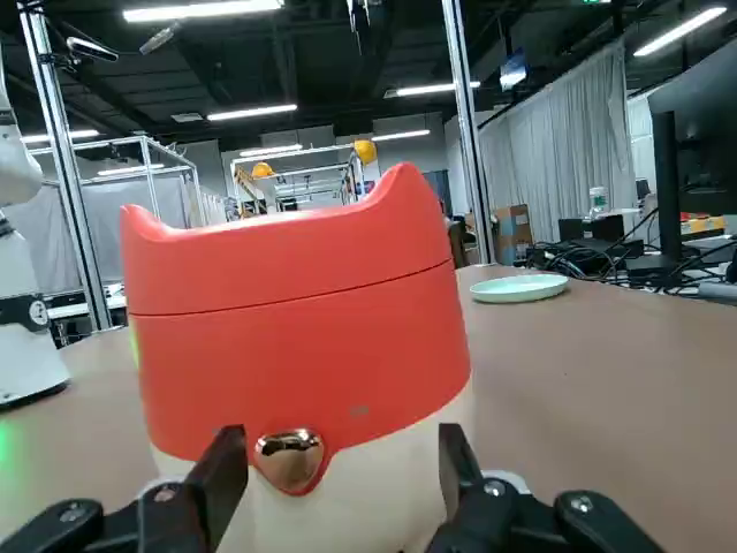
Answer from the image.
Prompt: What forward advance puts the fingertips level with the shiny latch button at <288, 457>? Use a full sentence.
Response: The forward offset of the shiny latch button at <288, 457> from the gripper's fingertips along the approach axis is 0.009 meters.

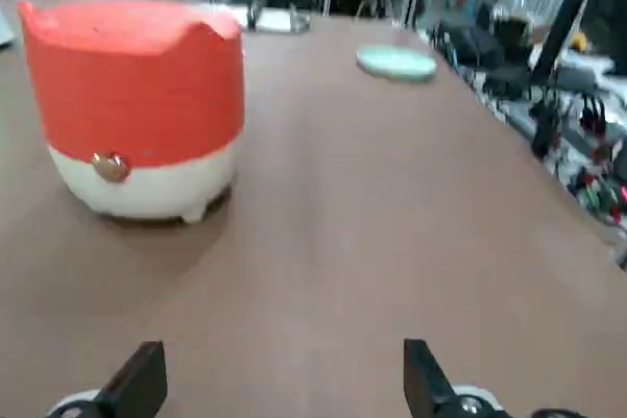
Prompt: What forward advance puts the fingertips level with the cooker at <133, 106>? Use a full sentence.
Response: The forward offset of the cooker at <133, 106> from the gripper's fingertips along the approach axis is 0.159 meters.

